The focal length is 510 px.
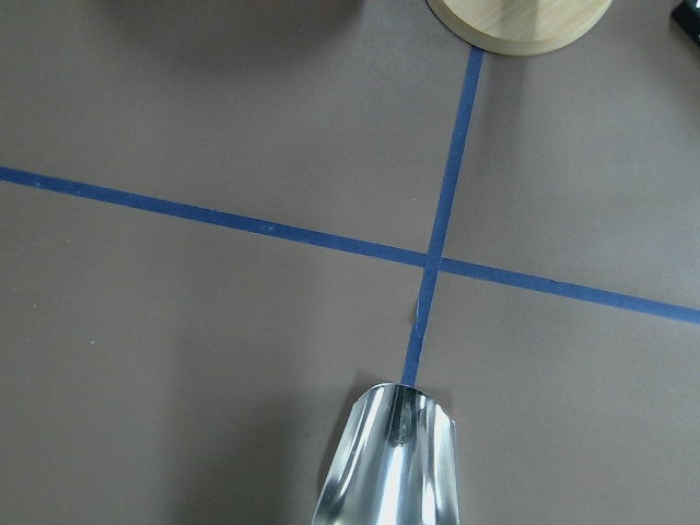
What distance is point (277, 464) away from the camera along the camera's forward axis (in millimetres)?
355

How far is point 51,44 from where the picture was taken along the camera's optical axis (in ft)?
1.189

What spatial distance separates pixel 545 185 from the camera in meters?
0.363

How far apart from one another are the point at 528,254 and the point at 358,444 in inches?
7.01

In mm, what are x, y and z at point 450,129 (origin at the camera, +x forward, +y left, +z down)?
(364, -71, -94)

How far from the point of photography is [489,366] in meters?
0.359

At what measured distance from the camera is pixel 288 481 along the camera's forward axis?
0.355 meters

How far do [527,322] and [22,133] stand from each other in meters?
0.385

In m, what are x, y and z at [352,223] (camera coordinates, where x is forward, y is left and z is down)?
(0.361, -0.001, -0.027)

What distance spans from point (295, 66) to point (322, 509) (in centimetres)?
30.3

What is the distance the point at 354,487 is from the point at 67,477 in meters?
0.203

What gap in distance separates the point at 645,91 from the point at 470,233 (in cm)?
16.5

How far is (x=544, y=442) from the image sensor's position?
0.358m

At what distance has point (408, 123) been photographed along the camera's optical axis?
14.31 inches

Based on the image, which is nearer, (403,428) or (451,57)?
(403,428)

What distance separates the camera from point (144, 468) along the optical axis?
0.354 meters

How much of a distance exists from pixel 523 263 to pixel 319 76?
0.198 m

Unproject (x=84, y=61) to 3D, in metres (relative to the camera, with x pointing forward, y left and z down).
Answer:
(0.362, 0.192, -0.143)

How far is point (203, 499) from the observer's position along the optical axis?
0.354 m
